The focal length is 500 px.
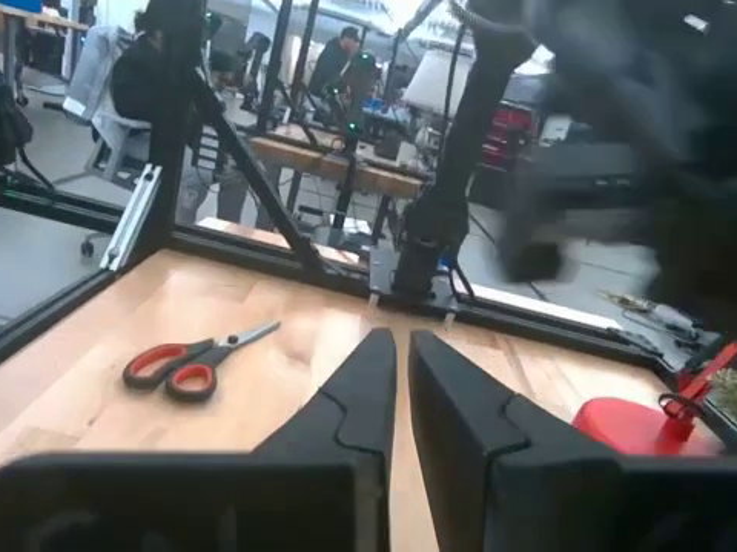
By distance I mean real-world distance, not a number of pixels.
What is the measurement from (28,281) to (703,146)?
2.49 metres

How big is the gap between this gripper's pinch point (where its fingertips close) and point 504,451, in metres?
0.05

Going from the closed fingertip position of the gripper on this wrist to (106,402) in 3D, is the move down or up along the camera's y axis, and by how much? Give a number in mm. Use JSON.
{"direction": "down", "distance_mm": 76}

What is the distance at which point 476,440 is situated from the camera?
6.6 cm

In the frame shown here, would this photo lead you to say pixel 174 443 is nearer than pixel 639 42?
No

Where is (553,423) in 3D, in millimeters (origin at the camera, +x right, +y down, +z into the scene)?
(24, 19, 66)

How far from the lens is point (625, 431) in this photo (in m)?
0.47

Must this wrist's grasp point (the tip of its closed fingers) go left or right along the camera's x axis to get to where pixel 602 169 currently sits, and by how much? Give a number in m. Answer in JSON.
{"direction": "right", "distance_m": 0.065}

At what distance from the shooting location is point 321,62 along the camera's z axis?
2.16m

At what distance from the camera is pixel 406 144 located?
7.072 feet

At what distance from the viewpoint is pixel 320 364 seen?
0.49 meters

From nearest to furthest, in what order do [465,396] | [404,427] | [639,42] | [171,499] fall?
1. [171,499]
2. [465,396]
3. [639,42]
4. [404,427]

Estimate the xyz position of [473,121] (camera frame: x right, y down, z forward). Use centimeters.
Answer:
(11.9, -17.5, 56.5)

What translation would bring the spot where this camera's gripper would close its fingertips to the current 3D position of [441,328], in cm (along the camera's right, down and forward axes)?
(8.6, 5.1, 54.1)

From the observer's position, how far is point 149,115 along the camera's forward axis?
607 millimetres

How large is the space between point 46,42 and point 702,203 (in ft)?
17.63

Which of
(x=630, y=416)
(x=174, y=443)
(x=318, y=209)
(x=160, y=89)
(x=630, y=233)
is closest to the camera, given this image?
(x=630, y=233)

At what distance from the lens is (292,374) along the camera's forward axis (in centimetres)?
46.1

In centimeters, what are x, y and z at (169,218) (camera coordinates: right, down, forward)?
(-26.1, -7.6, 64.5)

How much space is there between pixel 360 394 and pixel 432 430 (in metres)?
0.02

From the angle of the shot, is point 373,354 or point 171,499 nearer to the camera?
point 171,499

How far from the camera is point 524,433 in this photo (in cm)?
6.3

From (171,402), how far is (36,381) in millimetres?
99

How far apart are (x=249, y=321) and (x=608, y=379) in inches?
17.91

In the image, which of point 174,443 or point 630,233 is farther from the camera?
point 174,443

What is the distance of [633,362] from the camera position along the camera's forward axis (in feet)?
2.32

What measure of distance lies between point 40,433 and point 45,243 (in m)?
2.59
